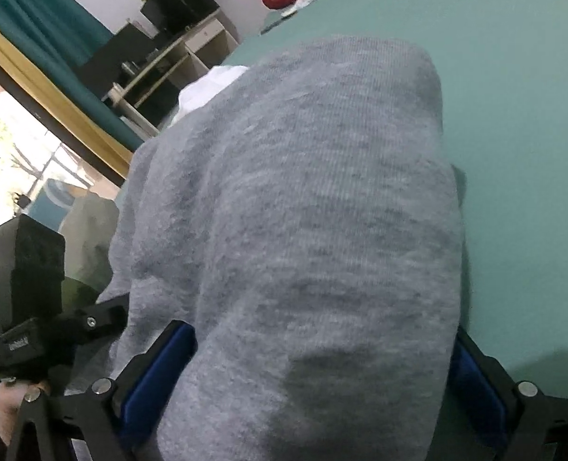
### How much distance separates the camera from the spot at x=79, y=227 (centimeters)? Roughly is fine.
Around 32 centimeters.

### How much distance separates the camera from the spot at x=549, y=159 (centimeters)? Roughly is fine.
Around 8 centimeters.

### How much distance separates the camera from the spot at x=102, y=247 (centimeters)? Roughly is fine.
Around 33 centimeters.

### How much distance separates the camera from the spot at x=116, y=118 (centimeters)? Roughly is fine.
Around 129 centimeters.

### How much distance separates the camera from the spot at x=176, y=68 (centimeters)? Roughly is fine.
Around 158 centimeters.

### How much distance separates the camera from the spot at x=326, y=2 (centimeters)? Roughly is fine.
Around 67 centimeters.

